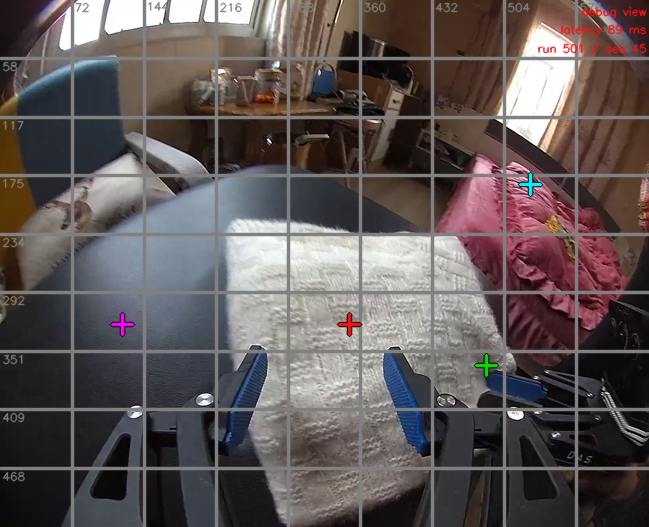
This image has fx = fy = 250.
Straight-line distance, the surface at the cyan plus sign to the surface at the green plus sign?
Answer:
70.3 inches.
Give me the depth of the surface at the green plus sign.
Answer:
7.0 inches.
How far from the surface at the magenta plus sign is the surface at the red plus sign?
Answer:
9.0 inches.
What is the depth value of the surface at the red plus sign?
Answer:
7.0 inches.
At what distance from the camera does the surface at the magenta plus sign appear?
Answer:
7.6 inches.
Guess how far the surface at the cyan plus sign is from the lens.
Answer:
46.7 inches.
